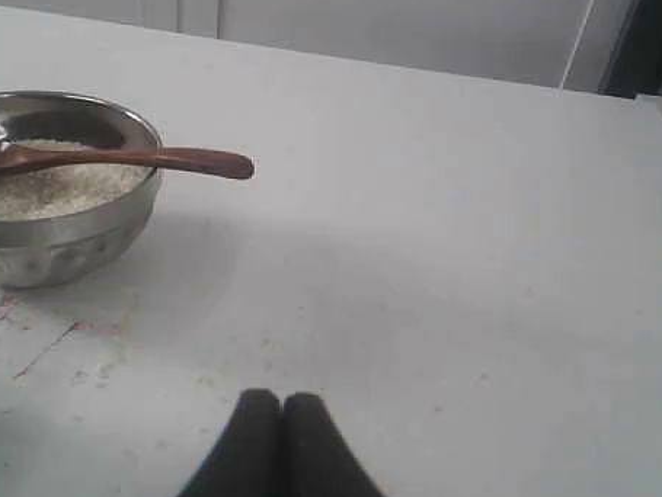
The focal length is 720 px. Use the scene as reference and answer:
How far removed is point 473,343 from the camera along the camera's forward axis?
0.407 metres

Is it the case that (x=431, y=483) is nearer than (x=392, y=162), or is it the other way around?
(x=431, y=483)

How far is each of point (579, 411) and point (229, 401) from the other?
177 mm

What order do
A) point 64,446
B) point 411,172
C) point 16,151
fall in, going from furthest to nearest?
1. point 411,172
2. point 16,151
3. point 64,446

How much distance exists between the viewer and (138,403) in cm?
33.8

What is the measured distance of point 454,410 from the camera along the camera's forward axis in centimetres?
36.3

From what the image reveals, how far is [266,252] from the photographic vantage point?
1.482ft

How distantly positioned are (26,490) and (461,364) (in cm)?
22.3

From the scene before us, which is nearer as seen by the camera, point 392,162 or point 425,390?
point 425,390

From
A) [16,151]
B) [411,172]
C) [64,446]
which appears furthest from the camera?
[411,172]

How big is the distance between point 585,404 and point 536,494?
0.231 ft

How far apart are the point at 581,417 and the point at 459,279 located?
11.5 cm

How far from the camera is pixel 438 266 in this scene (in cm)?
46.3

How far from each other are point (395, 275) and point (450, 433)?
0.124m

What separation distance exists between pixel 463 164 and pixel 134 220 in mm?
302

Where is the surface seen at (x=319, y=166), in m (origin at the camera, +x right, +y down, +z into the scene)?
(-0.009, -0.063, 0.552)

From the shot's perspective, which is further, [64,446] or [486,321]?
[486,321]

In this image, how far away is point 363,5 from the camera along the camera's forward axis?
39.27 inches

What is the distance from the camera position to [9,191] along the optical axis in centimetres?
37.5

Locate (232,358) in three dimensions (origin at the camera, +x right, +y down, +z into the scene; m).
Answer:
(-0.052, 0.057, 0.372)

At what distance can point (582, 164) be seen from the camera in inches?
23.91

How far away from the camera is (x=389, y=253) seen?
46.8cm

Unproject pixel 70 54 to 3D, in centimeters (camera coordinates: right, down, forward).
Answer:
(-24.6, -18.4, 66.6)
